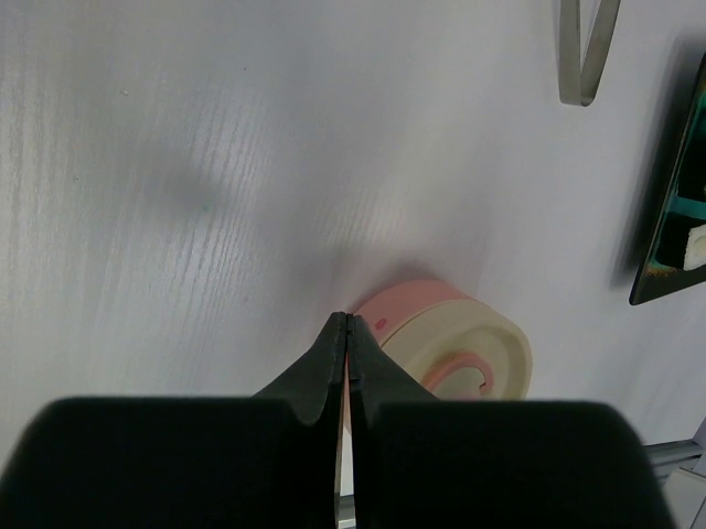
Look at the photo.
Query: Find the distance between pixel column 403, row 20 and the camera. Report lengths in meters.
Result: About 0.208m.
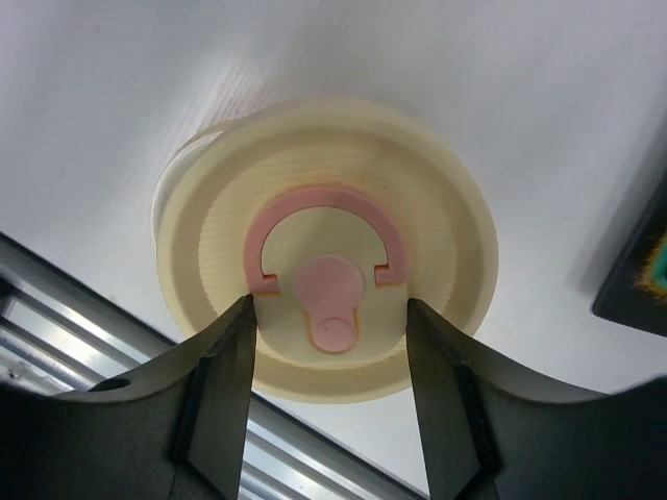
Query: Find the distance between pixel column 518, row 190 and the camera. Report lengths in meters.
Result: About 0.246m.
